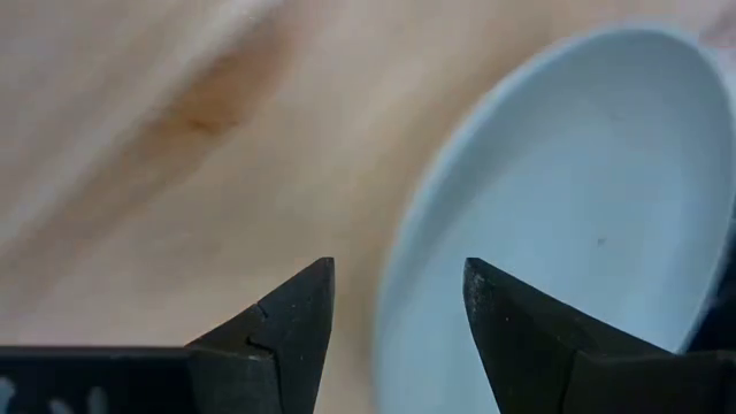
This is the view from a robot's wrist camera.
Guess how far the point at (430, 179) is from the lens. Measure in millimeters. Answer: about 132 mm
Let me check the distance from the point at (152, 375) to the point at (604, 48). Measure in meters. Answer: about 0.172 m
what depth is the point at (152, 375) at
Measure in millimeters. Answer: about 34 mm
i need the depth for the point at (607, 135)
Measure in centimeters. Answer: about 16.2 cm
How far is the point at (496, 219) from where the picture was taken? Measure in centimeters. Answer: about 14.9 cm
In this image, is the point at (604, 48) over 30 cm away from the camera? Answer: no
